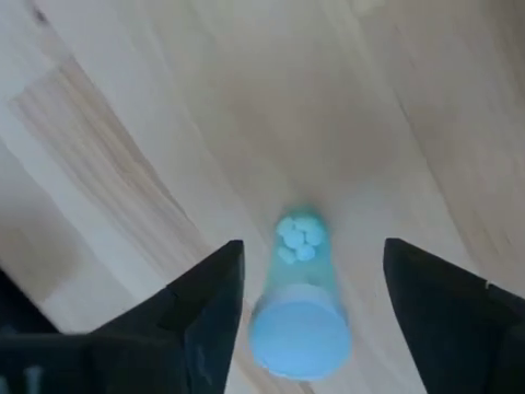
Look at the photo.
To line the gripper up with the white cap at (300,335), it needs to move 0.7 cm left.
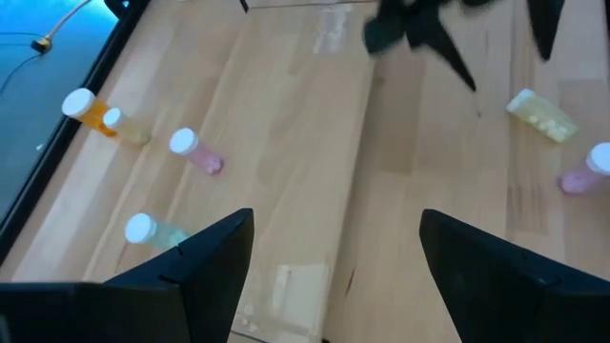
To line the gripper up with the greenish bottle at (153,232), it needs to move 14.7 cm left.
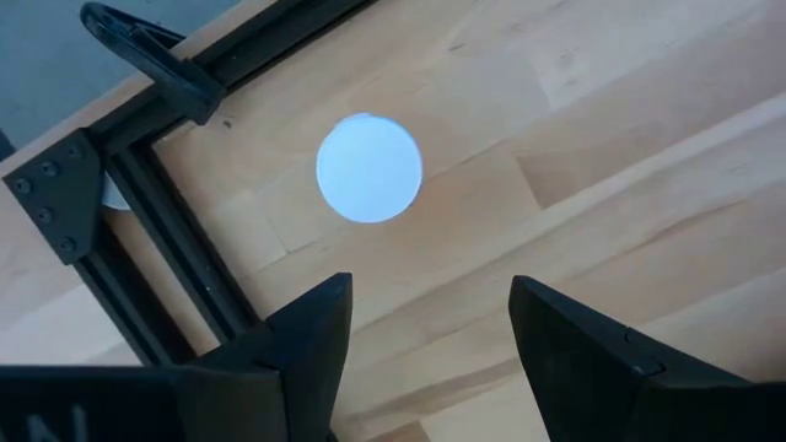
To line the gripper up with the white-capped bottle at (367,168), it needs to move 2.2 cm left.
